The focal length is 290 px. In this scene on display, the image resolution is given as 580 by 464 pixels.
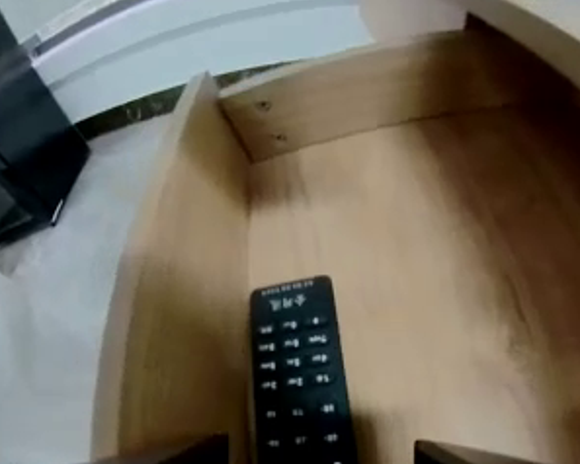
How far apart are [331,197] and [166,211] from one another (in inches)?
4.44

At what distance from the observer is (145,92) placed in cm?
97.8

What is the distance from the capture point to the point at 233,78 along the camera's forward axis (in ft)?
3.151

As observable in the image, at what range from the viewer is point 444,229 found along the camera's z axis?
0.165m

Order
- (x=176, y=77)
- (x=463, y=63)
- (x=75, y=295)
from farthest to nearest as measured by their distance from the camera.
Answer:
(x=176, y=77), (x=75, y=295), (x=463, y=63)

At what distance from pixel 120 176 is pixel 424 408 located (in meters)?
0.966

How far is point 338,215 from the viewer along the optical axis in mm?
194

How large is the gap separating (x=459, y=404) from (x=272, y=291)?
111mm

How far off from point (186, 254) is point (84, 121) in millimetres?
1225

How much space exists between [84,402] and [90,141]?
1011 mm

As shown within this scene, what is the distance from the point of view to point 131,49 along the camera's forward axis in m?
0.876

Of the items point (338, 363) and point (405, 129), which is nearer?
point (338, 363)

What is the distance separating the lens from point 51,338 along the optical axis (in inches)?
20.68

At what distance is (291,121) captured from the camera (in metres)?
0.230

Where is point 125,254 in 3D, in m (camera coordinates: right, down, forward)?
(-0.067, 0.007, 0.114)

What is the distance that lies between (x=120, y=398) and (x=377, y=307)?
0.414 feet

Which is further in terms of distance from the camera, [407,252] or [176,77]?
[176,77]

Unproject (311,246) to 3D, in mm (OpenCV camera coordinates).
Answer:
(14, 9, 186)

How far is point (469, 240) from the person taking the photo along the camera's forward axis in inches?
6.10

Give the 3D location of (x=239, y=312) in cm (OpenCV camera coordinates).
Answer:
(-3.0, 4.6, 16.2)

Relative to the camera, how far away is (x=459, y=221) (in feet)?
0.539

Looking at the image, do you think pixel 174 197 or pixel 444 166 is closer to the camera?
pixel 174 197

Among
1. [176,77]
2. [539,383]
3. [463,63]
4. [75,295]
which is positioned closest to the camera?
[539,383]
